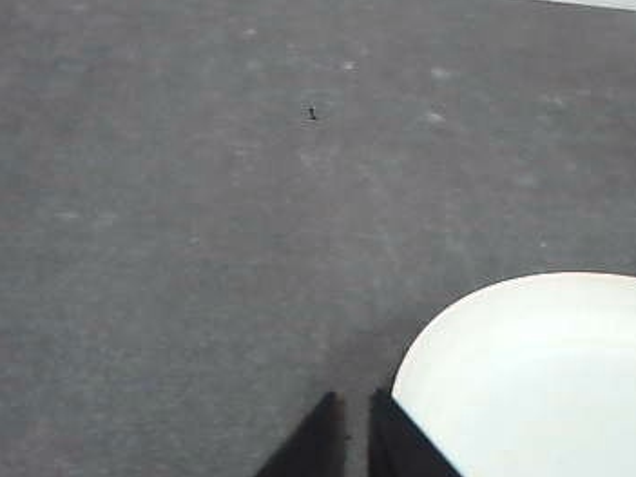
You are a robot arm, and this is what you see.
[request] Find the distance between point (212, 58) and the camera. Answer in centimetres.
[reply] Estimated at 53.0cm.
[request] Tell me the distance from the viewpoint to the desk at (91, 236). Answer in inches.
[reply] It's 14.1in away.
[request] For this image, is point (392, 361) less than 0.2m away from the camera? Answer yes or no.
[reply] no
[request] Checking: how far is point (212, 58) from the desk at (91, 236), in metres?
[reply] Looks like 0.210m.
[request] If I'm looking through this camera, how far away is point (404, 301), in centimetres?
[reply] 34.7cm or so.
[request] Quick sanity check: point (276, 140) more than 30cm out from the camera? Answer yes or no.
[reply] yes
